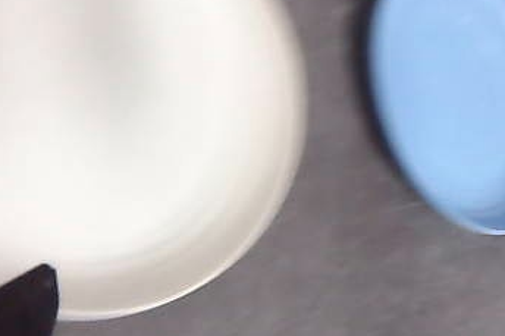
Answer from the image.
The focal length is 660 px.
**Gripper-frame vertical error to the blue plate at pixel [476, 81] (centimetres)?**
Down: 6.7 cm.

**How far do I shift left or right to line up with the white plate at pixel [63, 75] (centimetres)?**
Left: 11.2 cm.

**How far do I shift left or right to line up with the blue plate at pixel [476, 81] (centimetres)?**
Right: 11.7 cm.

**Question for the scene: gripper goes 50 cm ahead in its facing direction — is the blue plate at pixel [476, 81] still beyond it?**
No.

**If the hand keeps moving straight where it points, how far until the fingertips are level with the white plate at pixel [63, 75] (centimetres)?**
18.7 cm.

